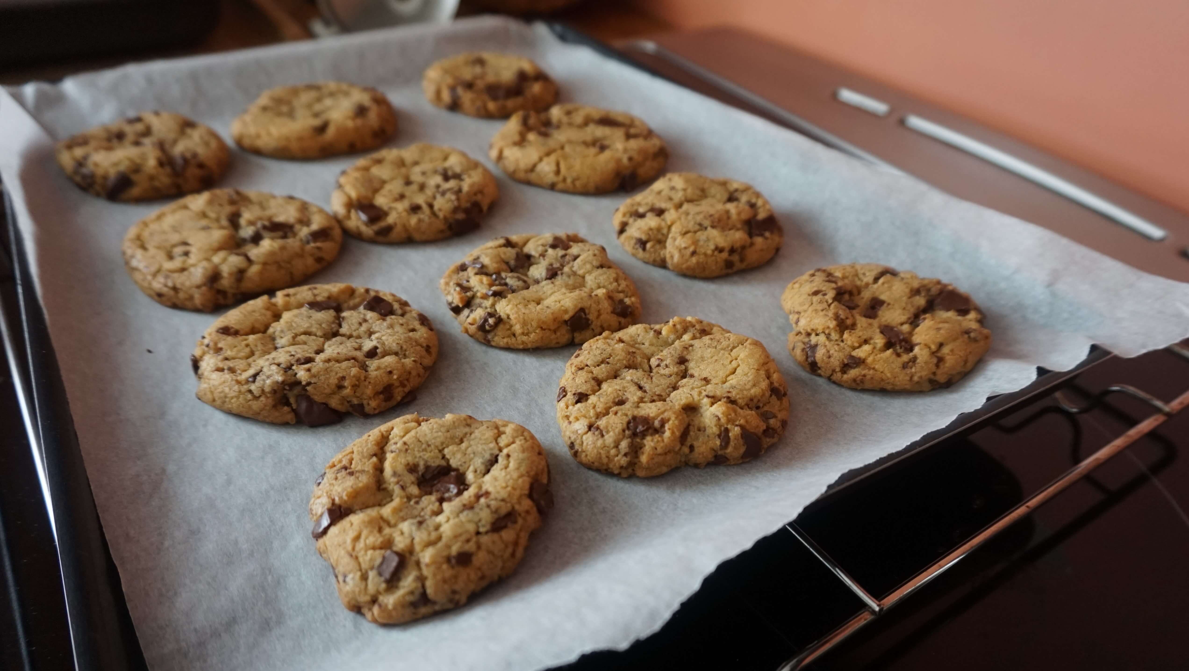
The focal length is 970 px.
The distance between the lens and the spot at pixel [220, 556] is 0.283 m.
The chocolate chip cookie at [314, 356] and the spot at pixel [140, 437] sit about 0.060 m from each other.
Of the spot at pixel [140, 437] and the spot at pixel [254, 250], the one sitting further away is the spot at pixel [254, 250].
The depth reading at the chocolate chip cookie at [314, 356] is 0.330 m.
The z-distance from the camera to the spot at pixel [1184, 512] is 0.315 m.
